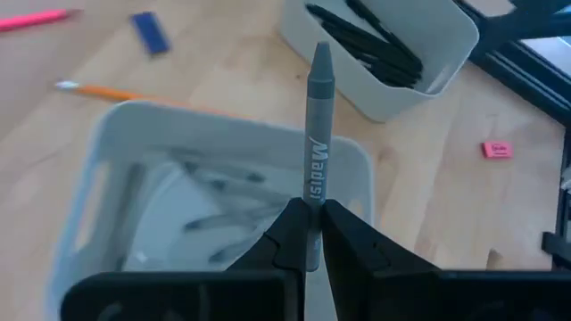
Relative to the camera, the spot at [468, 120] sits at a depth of 15.1 in.
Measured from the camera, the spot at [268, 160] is 10.6 in away.
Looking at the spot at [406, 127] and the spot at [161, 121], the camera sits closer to the spot at [161, 121].
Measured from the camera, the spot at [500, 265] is 13.1 in away.
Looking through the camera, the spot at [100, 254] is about 8.0 in away.
